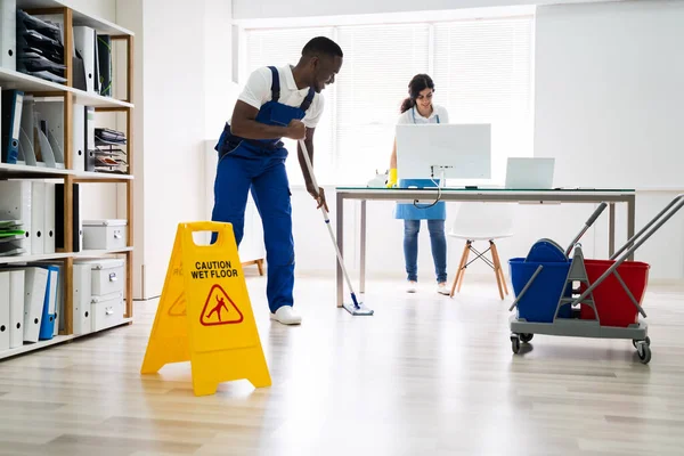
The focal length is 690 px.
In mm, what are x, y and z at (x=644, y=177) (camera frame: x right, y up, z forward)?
(2293, 384, 5191)

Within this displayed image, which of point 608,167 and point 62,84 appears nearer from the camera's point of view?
point 62,84

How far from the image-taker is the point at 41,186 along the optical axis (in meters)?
2.63

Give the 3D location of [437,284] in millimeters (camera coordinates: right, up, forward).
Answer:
(667, -395, 4801)

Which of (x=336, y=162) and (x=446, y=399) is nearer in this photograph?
(x=446, y=399)

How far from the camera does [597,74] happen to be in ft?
17.2

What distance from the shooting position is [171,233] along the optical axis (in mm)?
4230

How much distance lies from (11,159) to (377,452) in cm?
172

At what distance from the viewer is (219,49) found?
5.31m

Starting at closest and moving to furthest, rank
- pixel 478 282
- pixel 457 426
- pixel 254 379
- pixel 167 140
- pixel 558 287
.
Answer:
pixel 457 426 → pixel 254 379 → pixel 558 287 → pixel 167 140 → pixel 478 282

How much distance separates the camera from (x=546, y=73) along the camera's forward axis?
5.32 metres

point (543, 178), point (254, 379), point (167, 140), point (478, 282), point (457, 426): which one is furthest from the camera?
point (478, 282)

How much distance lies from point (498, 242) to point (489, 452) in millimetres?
4029

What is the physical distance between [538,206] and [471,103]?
1.04 metres

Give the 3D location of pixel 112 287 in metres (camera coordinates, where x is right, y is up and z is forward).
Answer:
(-1.00, -0.26, 2.98)

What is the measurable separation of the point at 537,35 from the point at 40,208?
13.3 ft

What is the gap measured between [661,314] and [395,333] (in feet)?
5.51

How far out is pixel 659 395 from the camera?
203cm

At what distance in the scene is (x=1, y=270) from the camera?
243 cm

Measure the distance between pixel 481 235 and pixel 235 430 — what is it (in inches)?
116

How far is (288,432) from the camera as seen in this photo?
1.64 m

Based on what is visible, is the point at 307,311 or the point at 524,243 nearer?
the point at 307,311

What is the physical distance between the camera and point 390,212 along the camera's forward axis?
5.58 m
